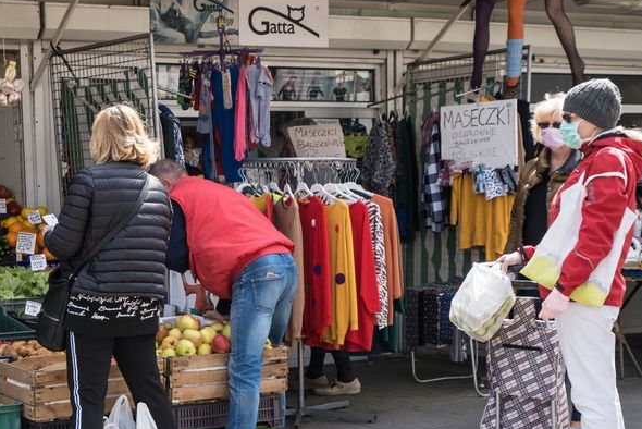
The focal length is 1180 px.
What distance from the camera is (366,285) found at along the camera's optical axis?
27.0ft

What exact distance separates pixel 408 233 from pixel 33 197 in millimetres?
3475

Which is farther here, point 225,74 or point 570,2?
point 570,2

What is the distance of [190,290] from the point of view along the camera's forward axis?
8548 millimetres

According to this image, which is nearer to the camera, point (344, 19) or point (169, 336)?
point (169, 336)

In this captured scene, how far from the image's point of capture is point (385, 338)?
9.83 m

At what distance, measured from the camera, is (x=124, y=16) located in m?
9.38

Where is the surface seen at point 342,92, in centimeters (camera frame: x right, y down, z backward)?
(19, -112, -1107)

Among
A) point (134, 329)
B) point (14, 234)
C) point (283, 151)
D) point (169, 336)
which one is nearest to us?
point (134, 329)

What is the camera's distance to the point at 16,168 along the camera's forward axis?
367 inches

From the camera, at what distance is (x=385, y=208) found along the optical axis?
8612 mm

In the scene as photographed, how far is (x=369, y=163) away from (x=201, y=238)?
380 centimetres

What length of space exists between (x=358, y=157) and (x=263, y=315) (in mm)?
4262

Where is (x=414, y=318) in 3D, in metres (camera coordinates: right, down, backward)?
(0.77, 0.86, -9.92)

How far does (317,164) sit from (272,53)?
122cm

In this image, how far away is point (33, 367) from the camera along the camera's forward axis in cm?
631

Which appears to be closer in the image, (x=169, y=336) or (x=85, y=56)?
(x=169, y=336)

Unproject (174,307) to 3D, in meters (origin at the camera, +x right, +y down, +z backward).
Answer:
(-1.05, 0.67, -8.47)

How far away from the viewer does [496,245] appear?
10.1 metres

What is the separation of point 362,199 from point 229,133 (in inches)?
57.7

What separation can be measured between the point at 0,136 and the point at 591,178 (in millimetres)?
5297

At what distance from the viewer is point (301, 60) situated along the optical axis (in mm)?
10751

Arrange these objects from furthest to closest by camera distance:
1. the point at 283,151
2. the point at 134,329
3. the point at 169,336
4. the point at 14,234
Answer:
the point at 283,151, the point at 14,234, the point at 169,336, the point at 134,329
